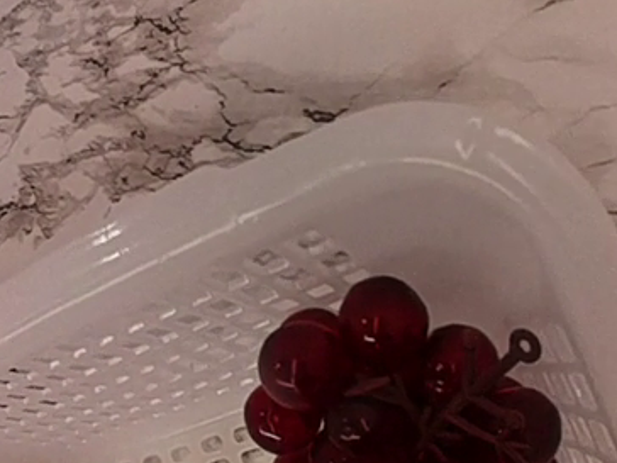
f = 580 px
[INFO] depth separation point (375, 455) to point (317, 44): 110 millimeters
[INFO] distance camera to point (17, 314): 132 millimeters
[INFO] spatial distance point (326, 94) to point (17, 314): 143 millimeters
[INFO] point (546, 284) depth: 97 millimeters
